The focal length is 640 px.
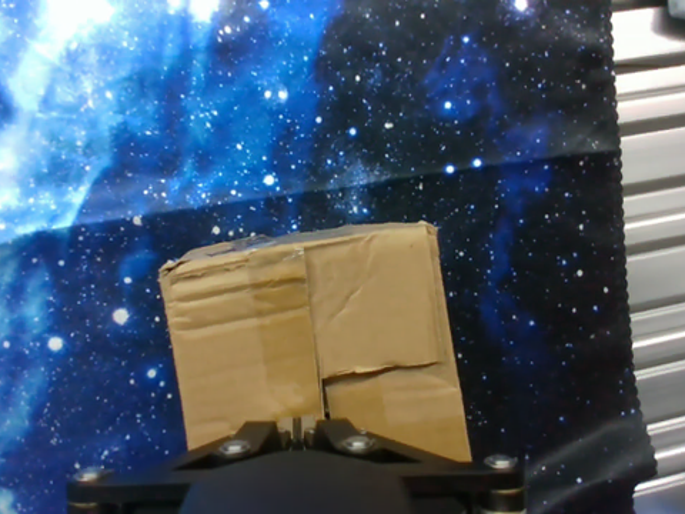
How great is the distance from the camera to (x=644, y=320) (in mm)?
444

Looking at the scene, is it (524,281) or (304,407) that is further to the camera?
(524,281)

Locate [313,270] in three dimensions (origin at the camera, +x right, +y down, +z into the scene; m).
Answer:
(-0.011, 0.005, 0.250)

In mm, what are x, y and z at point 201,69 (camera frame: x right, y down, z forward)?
(-82, -109, 370)

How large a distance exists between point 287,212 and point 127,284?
0.103 metres

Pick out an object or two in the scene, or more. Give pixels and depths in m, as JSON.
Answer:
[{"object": "box", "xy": [310, 336], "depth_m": 0.248}]

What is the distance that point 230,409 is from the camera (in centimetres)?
24.2

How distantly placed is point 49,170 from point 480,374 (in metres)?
0.289

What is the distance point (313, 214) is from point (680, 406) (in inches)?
11.25

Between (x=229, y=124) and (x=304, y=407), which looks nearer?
(x=304, y=407)

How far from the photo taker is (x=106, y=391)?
37.2 cm

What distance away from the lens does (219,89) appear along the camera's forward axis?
373mm

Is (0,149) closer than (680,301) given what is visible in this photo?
Yes

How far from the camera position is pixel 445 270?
410 millimetres

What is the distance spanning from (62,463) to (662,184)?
0.416m

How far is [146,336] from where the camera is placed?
37.5 centimetres

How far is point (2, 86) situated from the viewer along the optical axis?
0.349 metres

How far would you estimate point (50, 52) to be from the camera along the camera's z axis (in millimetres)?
353
